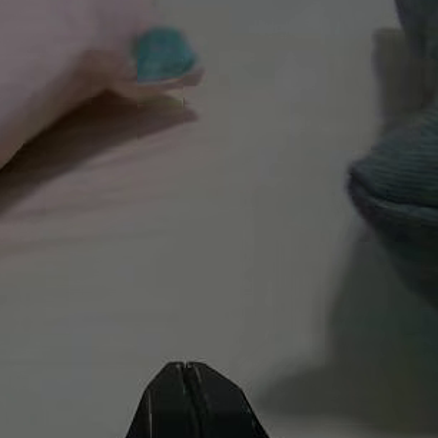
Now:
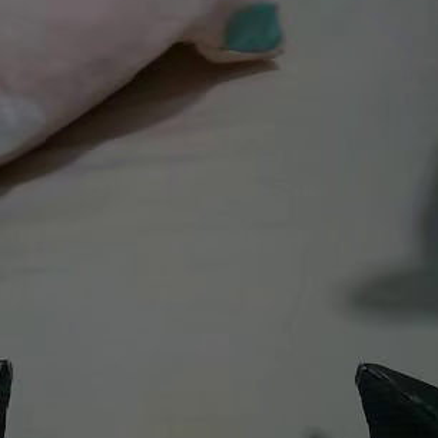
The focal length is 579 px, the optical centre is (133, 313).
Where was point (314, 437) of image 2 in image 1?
out of view
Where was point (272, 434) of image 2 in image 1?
out of view
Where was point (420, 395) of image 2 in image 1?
on the gripper
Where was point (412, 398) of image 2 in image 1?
on the gripper
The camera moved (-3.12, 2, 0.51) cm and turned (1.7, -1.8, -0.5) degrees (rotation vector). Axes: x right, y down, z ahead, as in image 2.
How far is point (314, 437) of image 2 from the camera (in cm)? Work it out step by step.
In image 1: out of view, so can't triangulate
Depth by eye ≈ 15.5 cm
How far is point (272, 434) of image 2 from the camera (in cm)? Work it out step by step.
In image 1: out of view, so can't triangulate
Depth by eye ≈ 15.7 cm
